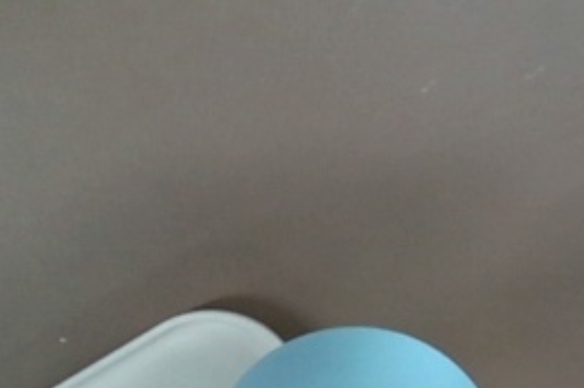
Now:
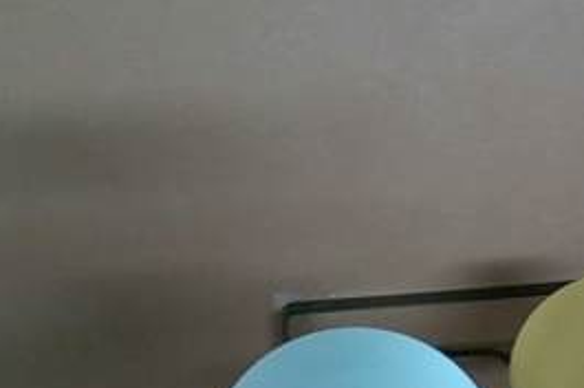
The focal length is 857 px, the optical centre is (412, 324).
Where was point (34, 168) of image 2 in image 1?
out of view
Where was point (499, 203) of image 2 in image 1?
out of view
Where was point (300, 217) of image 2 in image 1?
out of view
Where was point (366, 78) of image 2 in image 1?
out of view
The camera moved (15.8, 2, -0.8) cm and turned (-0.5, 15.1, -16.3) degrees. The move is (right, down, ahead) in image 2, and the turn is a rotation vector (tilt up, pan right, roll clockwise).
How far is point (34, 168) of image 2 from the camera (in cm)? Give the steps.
Same point in image 1: out of view, so can't triangulate
Estimated depth ≈ 33.7 cm
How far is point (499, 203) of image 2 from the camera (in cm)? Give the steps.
Same point in image 1: out of view, so can't triangulate
Estimated depth ≈ 38.3 cm
